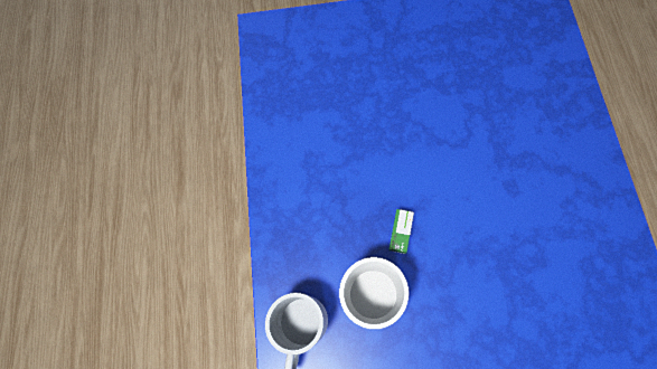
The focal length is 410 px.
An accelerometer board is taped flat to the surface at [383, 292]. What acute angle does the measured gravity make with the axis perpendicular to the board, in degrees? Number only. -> 0
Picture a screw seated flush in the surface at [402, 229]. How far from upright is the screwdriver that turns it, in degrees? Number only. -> 0
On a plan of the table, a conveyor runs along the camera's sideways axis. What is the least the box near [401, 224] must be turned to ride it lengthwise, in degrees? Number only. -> 77
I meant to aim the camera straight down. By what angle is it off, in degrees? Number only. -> 17
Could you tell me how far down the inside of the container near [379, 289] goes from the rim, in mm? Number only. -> 80
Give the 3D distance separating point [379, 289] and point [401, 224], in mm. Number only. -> 99
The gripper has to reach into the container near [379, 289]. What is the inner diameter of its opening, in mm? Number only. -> 77
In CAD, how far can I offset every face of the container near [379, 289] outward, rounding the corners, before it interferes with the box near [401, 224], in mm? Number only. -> 27
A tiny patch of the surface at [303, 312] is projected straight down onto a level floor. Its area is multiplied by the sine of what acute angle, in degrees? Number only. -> 90
